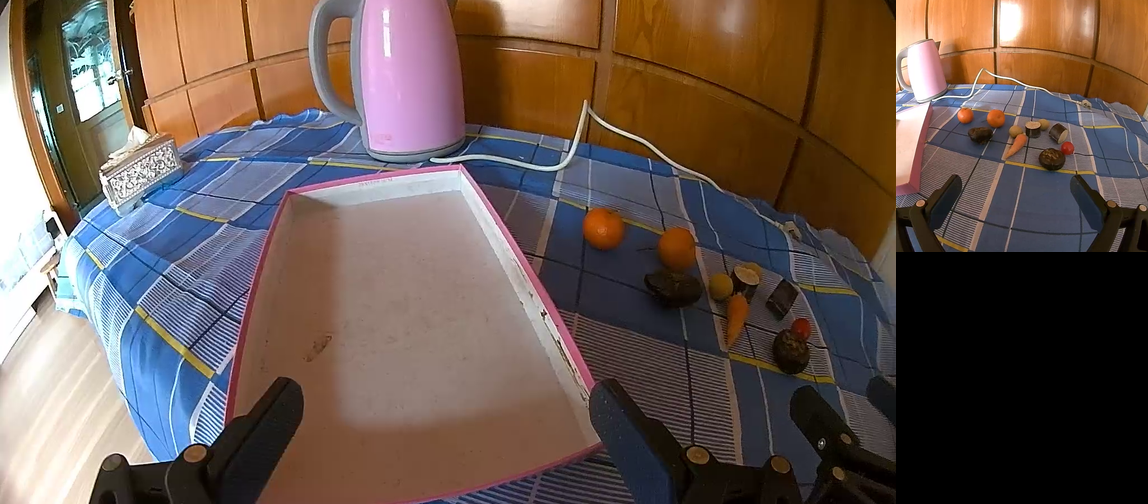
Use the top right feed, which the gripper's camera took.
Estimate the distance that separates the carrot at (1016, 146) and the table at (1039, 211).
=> In the real scene, the carrot at (1016, 146) and the table at (1039, 211) are separated by 12.3 centimeters, point to point.
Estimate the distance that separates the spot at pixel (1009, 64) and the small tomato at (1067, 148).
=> In the real scene, the spot at pixel (1009, 64) and the small tomato at (1067, 148) are separated by 41.1 centimeters, point to point.
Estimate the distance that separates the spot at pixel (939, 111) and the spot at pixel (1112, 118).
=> In the real scene, the spot at pixel (939, 111) and the spot at pixel (1112, 118) are separated by 56.7 centimeters, point to point.
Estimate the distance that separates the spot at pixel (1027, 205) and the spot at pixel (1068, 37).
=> In the real scene, the spot at pixel (1027, 205) and the spot at pixel (1068, 37) are separated by 53.0 centimeters, point to point.
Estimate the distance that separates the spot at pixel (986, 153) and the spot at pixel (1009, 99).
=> In the real scene, the spot at pixel (986, 153) and the spot at pixel (1009, 99) are separated by 23.6 centimeters, point to point.
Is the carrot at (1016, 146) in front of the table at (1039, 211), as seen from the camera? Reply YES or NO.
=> NO
